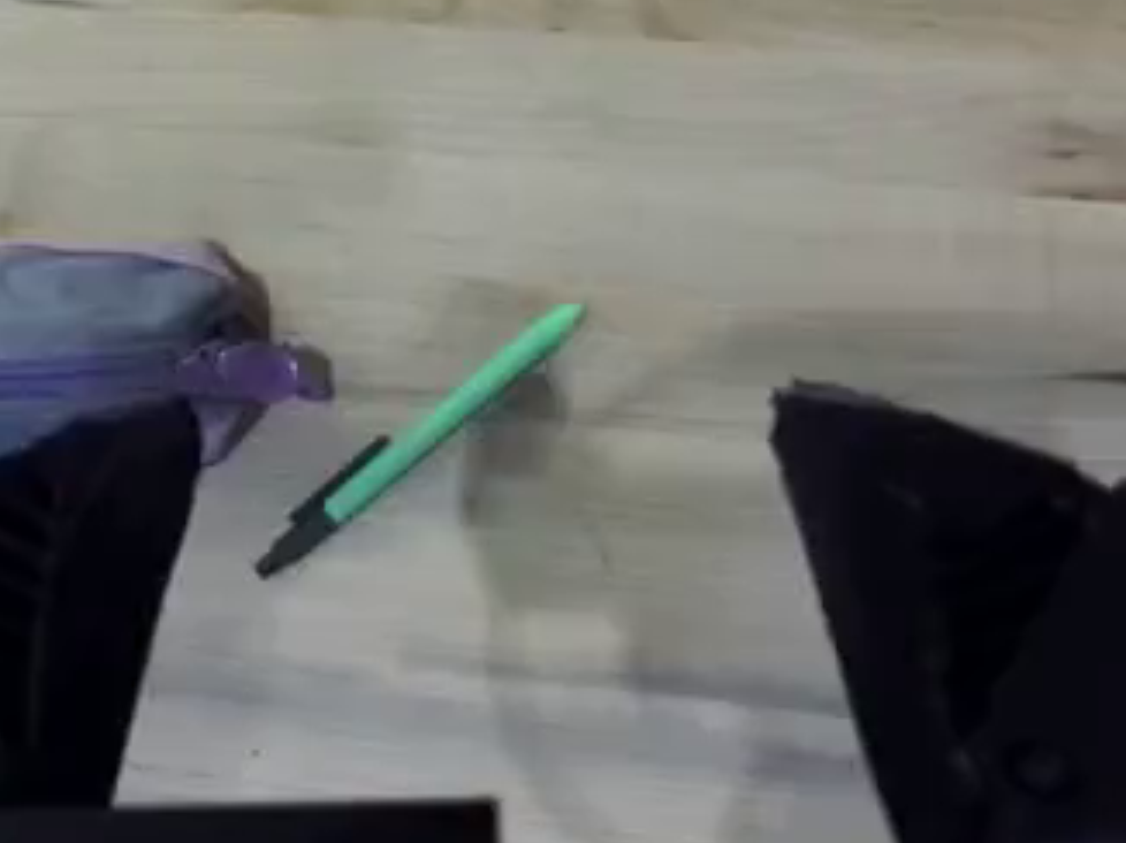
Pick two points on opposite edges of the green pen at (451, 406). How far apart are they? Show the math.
Real size: about 14.4 cm
Edges: (257, 567), (574, 305)
Size in the image = sqrt((574 - 257)^2 + (567 - 305)^2) = 411 px
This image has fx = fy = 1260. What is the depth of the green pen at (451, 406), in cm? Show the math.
Depth = focal length * real size / size in the image = 1260 * 14.4 / 411 = 44.1 cm
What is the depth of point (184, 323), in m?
0.396
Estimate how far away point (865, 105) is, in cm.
43.2
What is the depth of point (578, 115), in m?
0.444
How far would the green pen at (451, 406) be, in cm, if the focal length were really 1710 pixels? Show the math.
Depth = focal length * real size / size in the image = 1710 * 14.4 / 411 = 59.9 cm
